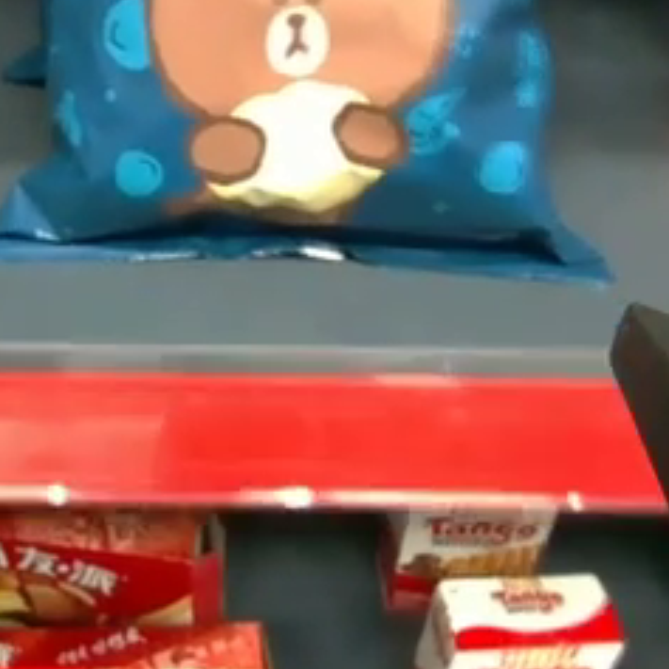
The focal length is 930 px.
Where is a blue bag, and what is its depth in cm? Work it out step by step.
Position in the image: (289, 43)
Edges: (47, 46), (550, 63)
Size in pixels = √((550 − 47)² + (63 − 46)²) = 503 px
True size ≈ 15.8 cm
Distance from the camera = focal length × true size ÷ size in pixels = 930 × 15.8 ÷ 503 = 29.2 cm
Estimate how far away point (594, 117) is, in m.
0.400
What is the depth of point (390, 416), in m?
0.287
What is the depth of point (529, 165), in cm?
29.5
